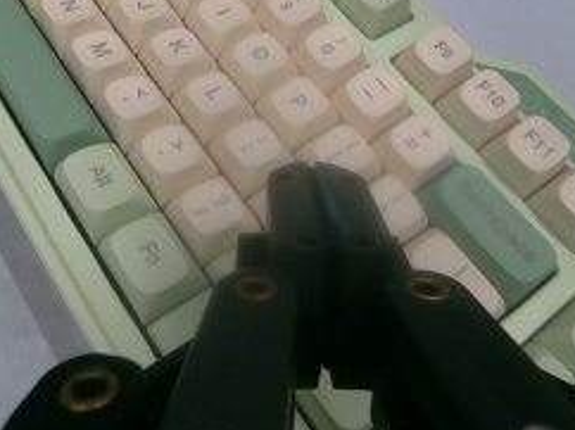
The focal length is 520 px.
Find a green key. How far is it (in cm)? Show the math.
Pixel: (469, 210)
Endpoints: (439, 178), (535, 284)
Apparent size = √((535 − 439)² + (284 − 178)²) = 143 px
Real size ≈ 3.4 cm
Depth = focal length × real size / apparent size = 520 × 3.4 / 143 = 12.4 cm
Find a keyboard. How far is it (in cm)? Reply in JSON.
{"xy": [174, 48], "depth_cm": 14.6}
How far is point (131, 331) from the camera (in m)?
0.116
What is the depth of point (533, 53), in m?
0.217
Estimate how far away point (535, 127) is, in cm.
14.1
